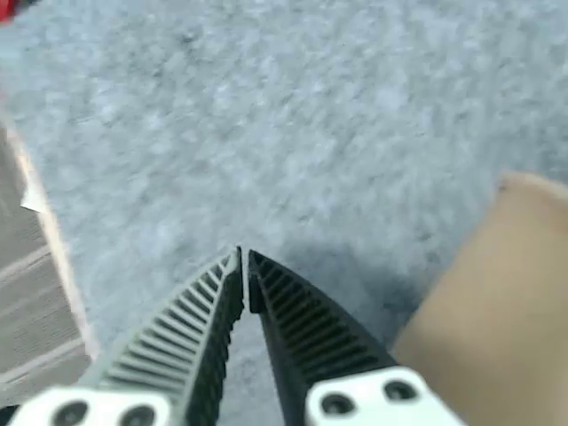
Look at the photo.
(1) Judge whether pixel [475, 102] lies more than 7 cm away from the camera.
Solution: Yes.
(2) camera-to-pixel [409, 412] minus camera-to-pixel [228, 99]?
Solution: -8.7 cm.
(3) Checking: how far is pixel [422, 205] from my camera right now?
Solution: 14.4 cm.
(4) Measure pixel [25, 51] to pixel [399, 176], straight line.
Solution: 16.4 cm.
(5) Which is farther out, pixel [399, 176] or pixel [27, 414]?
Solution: Pixel [399, 176].
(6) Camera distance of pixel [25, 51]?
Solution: 17.3 cm.
